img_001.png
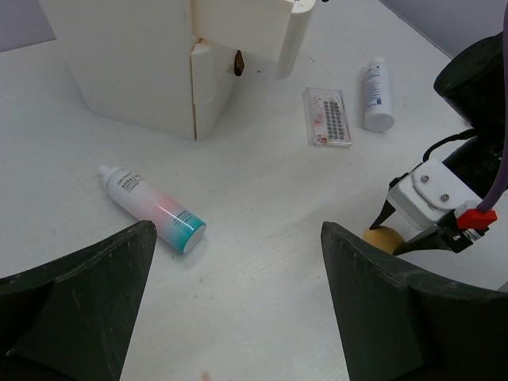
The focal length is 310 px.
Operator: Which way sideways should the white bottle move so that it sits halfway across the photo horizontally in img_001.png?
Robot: left
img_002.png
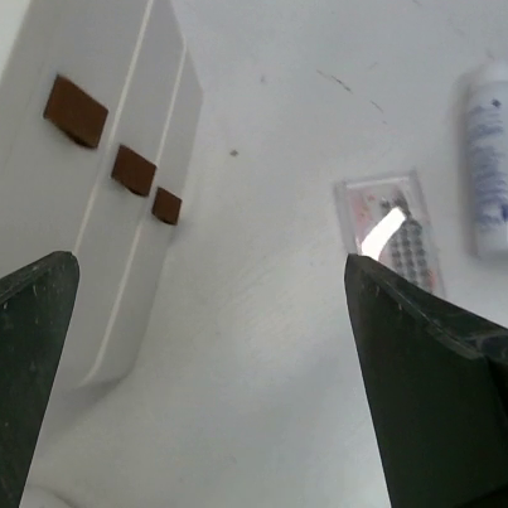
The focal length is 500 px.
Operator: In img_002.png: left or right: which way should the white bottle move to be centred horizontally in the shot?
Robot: left
